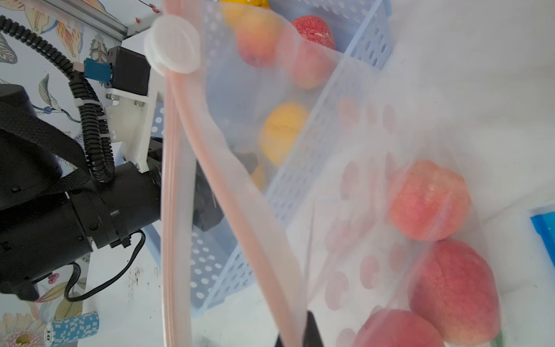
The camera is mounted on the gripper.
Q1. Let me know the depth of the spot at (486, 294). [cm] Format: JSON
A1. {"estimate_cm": 16.5}

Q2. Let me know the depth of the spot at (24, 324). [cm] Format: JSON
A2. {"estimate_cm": 54.7}

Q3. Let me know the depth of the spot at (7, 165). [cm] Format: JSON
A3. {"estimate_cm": 16.5}

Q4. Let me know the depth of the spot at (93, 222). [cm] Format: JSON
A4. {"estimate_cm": 20.2}

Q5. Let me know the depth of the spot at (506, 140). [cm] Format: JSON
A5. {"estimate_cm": 20.5}

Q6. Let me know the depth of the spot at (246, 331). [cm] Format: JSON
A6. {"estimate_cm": 32.7}

